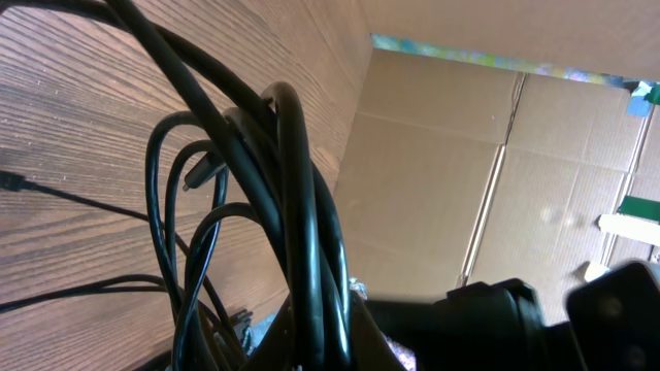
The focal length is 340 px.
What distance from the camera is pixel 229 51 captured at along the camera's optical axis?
42.6 centimetres

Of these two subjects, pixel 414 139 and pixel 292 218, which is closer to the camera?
pixel 292 218

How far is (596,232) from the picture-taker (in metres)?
0.870

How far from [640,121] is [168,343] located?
3.840ft

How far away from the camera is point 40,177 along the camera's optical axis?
26.0 cm

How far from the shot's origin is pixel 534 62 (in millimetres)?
913

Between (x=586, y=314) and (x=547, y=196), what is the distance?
903 mm

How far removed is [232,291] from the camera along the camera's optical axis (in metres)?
0.606

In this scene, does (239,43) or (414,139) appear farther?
(414,139)

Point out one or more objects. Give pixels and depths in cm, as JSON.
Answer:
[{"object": "cardboard wall", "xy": [464, 175], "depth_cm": 96.9}]

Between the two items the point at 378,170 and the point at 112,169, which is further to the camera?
the point at 378,170

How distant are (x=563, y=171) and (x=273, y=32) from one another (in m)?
0.839

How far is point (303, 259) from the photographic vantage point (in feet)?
0.236

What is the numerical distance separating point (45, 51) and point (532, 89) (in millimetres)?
1055

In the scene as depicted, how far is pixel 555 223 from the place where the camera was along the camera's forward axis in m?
0.898

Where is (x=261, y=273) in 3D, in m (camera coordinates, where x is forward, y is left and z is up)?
(0.704, 0.146, -0.184)

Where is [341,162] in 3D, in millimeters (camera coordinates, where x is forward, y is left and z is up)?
(1067, -34, 75)

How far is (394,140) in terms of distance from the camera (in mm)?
1030
